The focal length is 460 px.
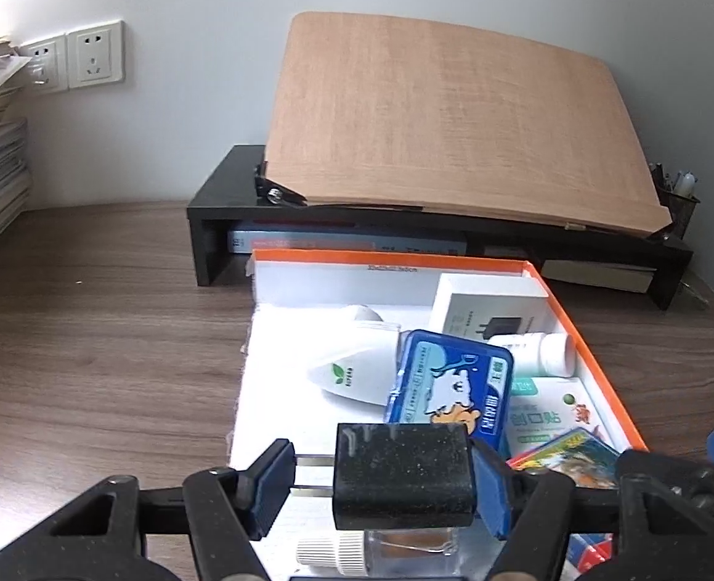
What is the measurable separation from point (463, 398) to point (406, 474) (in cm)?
9.9

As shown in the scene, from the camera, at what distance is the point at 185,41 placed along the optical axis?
0.472 metres

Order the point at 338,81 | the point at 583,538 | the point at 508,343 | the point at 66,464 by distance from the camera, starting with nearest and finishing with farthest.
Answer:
1. the point at 583,538
2. the point at 66,464
3. the point at 508,343
4. the point at 338,81

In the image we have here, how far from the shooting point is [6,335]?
323 millimetres

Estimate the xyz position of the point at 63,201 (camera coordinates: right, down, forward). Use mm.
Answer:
(-429, -142, 566)

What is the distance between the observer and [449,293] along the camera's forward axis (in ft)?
0.993

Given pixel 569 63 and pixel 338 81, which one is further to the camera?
pixel 569 63

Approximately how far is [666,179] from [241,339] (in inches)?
21.67

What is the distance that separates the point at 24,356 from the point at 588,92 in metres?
0.624

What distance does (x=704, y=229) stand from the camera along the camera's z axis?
61.1 cm

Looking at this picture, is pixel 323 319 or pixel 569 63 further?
pixel 569 63

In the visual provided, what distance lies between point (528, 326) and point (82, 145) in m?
0.588

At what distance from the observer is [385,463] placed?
0.130 meters

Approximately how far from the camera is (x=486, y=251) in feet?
1.549

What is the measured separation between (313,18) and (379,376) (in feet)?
1.360

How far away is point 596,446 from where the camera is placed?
19.7 centimetres

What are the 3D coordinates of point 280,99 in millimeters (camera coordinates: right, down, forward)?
(-72, -180, 404)

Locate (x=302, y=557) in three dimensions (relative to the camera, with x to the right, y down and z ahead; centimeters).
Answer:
(-2.8, 12.7, 19.3)

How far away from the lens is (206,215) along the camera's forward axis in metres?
0.362

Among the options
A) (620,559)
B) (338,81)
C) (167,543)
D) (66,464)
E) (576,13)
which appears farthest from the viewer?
(576,13)

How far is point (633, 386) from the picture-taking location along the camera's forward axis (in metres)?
0.321

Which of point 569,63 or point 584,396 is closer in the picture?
point 584,396

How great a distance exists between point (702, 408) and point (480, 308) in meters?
0.226
